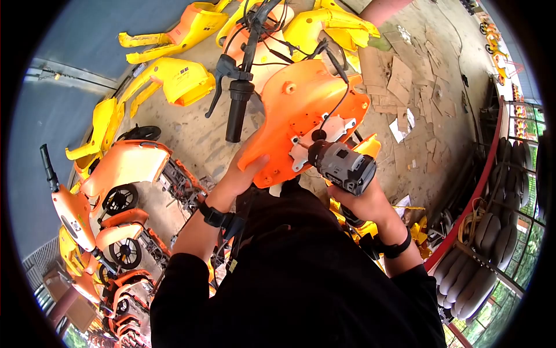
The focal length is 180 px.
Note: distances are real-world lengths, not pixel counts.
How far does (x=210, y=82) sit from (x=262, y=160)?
3.778ft

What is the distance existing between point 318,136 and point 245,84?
18.1cm

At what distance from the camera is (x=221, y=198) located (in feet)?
1.114

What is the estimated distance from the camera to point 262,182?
1.127 ft

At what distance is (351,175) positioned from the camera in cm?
22.7

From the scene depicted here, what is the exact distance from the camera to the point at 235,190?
1.138 feet

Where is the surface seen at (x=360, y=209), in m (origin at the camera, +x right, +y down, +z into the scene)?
(0.135, 0.058, 0.269)

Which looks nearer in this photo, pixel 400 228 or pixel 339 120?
pixel 400 228

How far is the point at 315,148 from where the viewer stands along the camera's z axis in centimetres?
27.6

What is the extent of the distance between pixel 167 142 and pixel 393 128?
6.515 ft

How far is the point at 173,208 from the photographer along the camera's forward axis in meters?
1.288

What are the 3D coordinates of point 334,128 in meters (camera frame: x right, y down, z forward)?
(0.107, -0.089, 0.327)

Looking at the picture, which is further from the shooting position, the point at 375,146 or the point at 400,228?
the point at 375,146

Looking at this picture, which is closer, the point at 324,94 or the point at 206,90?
the point at 324,94

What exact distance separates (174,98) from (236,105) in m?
0.935

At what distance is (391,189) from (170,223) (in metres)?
2.068

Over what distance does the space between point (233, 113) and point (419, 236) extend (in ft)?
7.311

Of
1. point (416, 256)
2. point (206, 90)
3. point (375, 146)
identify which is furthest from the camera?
point (206, 90)

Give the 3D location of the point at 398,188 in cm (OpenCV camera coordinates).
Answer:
(119.9, 13.7, 150.2)

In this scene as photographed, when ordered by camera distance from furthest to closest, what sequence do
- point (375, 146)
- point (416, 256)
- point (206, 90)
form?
point (206, 90) → point (375, 146) → point (416, 256)

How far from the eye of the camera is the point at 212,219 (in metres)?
0.335

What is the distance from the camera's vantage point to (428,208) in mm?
1606

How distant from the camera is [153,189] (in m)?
1.258
